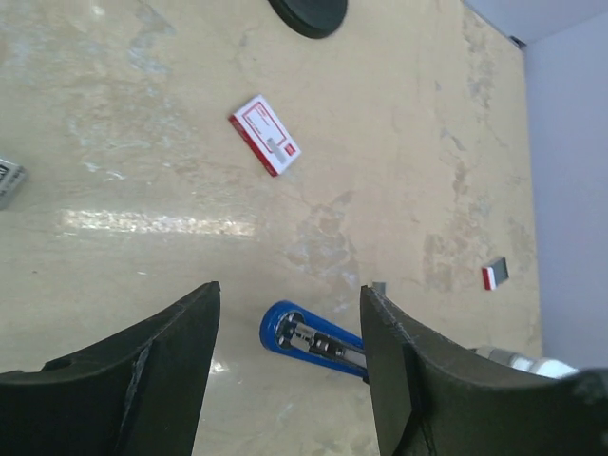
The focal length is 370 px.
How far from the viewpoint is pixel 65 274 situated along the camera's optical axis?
0.809ft

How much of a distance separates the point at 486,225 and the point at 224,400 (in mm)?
507

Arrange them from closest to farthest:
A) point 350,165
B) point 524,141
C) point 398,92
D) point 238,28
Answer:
point 238,28, point 350,165, point 398,92, point 524,141

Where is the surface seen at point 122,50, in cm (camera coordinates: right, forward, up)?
(-14.4, 28.0, 13.8)

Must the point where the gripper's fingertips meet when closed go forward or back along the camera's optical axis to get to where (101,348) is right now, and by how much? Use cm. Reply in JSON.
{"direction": "back", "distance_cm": 6.6}

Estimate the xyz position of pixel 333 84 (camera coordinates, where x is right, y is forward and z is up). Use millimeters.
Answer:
(27, 421, 167)

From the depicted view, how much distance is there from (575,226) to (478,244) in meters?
0.28

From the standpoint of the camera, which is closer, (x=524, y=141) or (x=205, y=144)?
(x=205, y=144)

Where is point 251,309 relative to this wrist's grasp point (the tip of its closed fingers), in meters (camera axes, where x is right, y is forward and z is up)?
(-0.045, 0.185, -0.046)

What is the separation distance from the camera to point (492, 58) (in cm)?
68.8

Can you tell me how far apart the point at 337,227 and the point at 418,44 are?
12.76 inches

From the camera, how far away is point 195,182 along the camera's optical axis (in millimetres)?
309

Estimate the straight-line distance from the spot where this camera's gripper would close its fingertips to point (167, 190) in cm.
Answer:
18.9

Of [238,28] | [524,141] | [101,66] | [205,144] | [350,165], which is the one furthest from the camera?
[524,141]

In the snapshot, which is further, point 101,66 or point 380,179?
point 380,179

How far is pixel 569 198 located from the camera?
0.73m

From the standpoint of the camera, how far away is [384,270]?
0.45m

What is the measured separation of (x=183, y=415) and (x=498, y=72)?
796 millimetres

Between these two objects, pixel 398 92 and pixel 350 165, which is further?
pixel 398 92

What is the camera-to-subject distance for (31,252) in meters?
0.24

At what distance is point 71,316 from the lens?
9.73 inches

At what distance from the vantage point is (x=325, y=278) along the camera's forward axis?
390 millimetres

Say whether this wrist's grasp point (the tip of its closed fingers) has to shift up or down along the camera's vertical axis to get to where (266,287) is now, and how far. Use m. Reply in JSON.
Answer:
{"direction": "down", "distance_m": 0.028}

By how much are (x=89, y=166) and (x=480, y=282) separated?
0.56 m

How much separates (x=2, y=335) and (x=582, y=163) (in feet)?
2.95

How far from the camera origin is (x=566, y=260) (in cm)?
73.1

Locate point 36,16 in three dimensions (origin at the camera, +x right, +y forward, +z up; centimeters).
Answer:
(-18.5, 24.8, 14.5)
